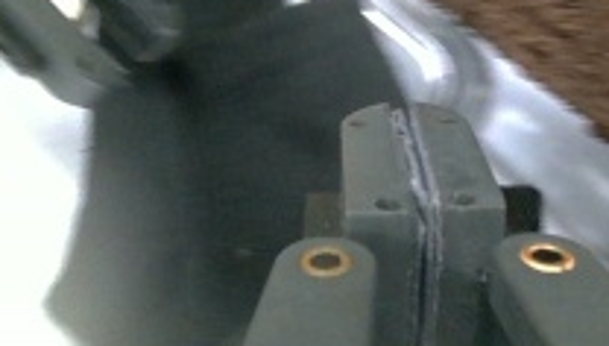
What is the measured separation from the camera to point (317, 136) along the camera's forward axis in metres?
0.182

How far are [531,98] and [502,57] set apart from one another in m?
0.017

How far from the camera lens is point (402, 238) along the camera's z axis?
0.076 metres

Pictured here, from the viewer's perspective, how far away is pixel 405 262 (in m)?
0.077

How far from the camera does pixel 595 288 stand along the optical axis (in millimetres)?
63

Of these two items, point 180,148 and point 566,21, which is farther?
point 180,148

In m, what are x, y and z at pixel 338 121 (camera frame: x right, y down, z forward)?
(0.010, -0.015, 0.182)

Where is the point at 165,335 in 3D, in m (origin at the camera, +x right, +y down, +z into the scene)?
(-0.035, 0.041, 0.170)

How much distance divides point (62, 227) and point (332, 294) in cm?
16.1

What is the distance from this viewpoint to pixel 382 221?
75 millimetres

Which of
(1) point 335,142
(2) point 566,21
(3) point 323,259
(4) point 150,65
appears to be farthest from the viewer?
(4) point 150,65

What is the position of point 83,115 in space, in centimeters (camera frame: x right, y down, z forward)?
(-7.5, -2.0, 22.2)

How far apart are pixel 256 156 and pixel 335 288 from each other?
4.73 inches

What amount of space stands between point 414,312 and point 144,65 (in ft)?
0.500

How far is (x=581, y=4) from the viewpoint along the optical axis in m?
0.145

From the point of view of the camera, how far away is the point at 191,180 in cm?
18.7

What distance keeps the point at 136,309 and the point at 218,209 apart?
33 millimetres

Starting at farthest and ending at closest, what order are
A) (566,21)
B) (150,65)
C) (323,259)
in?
(150,65) > (566,21) > (323,259)

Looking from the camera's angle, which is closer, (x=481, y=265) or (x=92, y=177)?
(x=481, y=265)

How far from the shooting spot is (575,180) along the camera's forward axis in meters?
0.171

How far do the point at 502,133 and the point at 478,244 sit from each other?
0.116 meters

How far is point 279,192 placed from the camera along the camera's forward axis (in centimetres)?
17.6

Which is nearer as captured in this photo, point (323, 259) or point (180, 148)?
point (323, 259)
